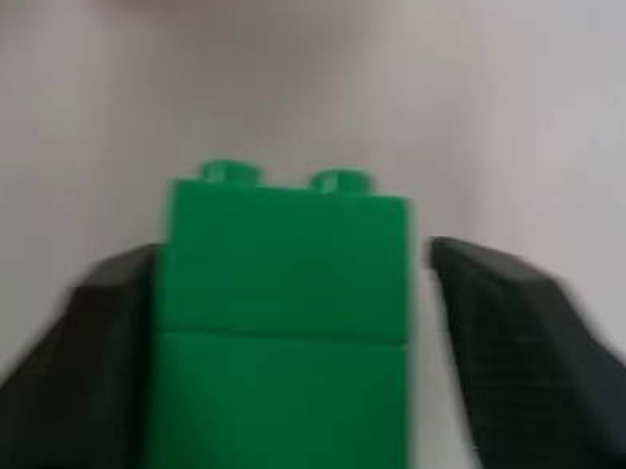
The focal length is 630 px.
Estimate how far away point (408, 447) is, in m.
0.081
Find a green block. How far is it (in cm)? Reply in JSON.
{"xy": [261, 418], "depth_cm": 8.0}
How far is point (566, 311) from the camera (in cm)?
7.3
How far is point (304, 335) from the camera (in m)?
0.083
